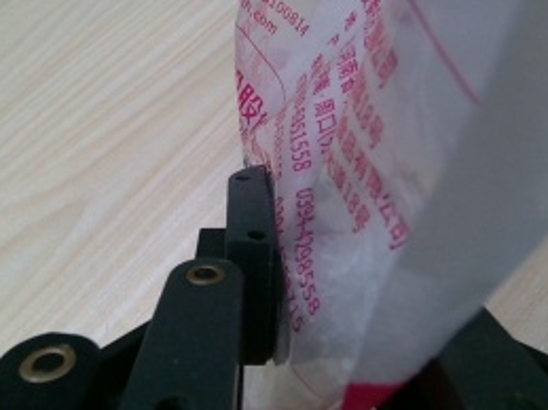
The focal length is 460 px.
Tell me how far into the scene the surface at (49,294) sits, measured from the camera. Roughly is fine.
6 inches
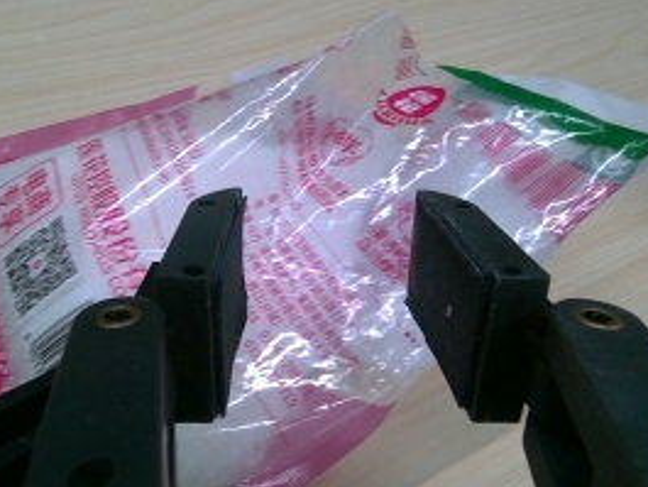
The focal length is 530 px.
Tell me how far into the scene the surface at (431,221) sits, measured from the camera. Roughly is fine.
4 inches
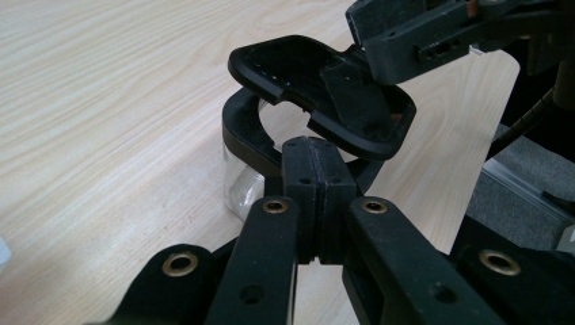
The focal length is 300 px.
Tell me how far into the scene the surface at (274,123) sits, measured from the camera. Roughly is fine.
9 inches
